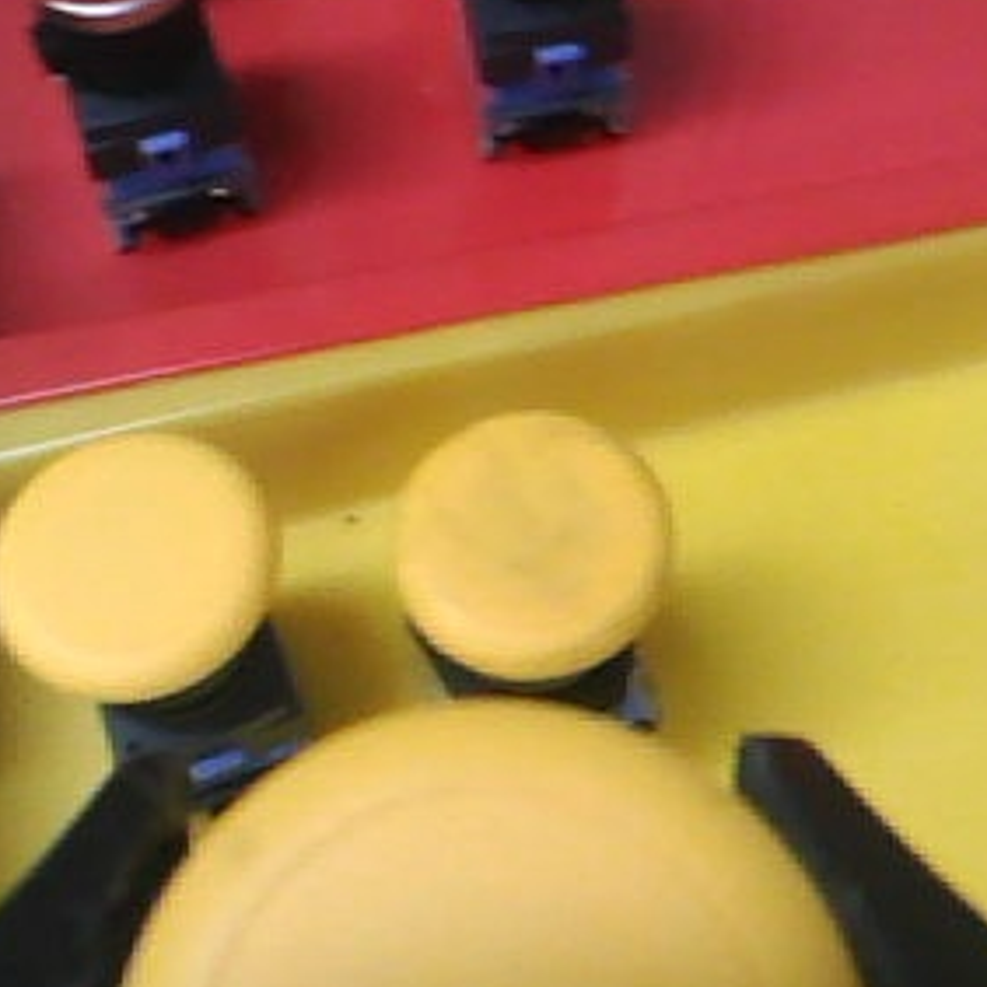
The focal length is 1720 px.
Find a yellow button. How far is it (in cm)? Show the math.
Position in the image: (134, 554)
Edge pixels: (131, 435), (131, 701)
Apparent size = 701 - 435 = 266 px
Physical size ~ 3.7 cm
Distance = focal length * physical size / apparent size = 1720 * 3.7 / 266 = 23.9 cm
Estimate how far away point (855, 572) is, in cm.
30.6
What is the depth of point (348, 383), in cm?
29.3
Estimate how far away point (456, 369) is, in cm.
29.6
